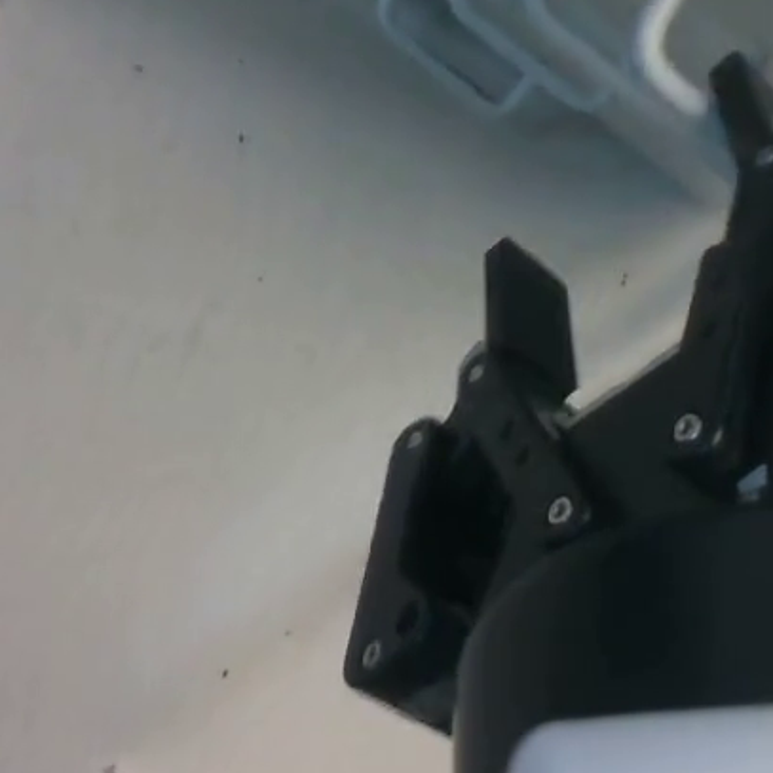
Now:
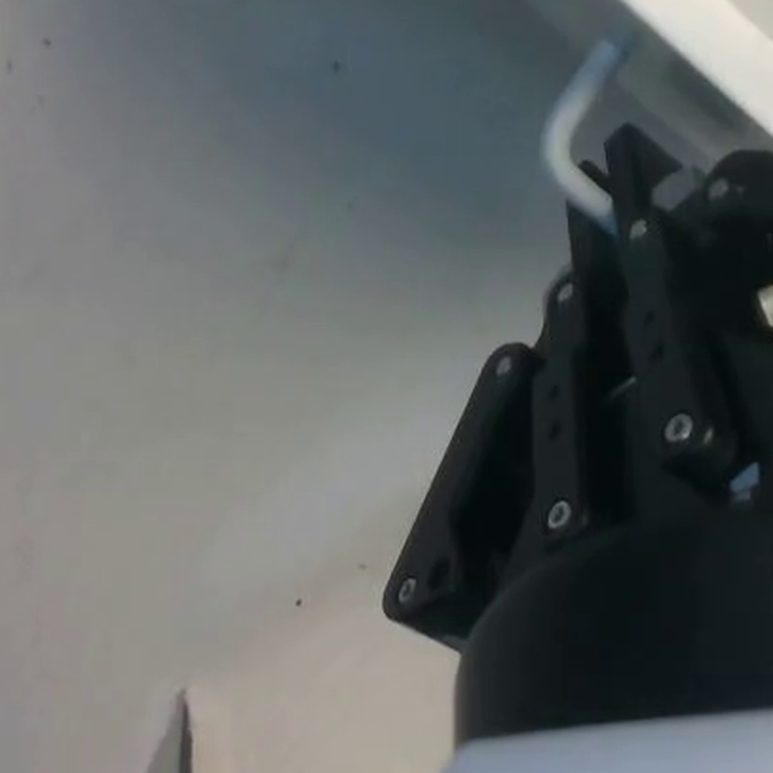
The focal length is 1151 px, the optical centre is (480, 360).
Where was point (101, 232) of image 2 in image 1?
[6, 317]
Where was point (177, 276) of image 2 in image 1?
[87, 356]
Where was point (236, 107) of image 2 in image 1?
[141, 186]
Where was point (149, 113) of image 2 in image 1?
[50, 195]
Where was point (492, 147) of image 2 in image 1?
[405, 214]
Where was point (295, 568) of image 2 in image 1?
[220, 640]
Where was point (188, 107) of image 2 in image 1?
[91, 188]
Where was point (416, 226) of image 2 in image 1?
[331, 296]
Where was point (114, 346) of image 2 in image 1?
[24, 430]
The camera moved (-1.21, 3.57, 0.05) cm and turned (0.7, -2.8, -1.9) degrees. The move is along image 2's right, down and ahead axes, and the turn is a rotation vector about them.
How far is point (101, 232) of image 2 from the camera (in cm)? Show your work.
Same point in image 1: (6, 317)
Lens distortion: small
With the camera's turn undone = (6, 317) rotated by (-0.7, 2.8, 1.9) degrees = (72, 317)
Disparity in y = 317 - 232 = 85 px
Pixels from centre = 317 - 360 = -43 px
Depth = (focal length · move down - pixels from centre · move ahead) / disparity = (1151 · 3.57 - (-43) · 0.05) / 85 = (4109.07 - (-2.15)) / 85 = 4111.22 / 85 = 48.4 cm
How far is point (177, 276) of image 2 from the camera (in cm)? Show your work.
Same point in image 1: (87, 356)
Lens distortion: small
With the camera's turn undone = (87, 356) rotated by (-0.7, 2.8, 1.9) degrees = (149, 358)
Disparity in y = 358 - 276 = 82 px
Pixels from centre = 358 - 360 = -2 px
Depth = (focal length · move down - pixels from centre · move ahead) / disparity = (1151 · 3.57 - (-2) · 0.05) / 82 = (4109.07 - (-0.1)) / 82 = 4109.17 / 82 = 50.1 cm
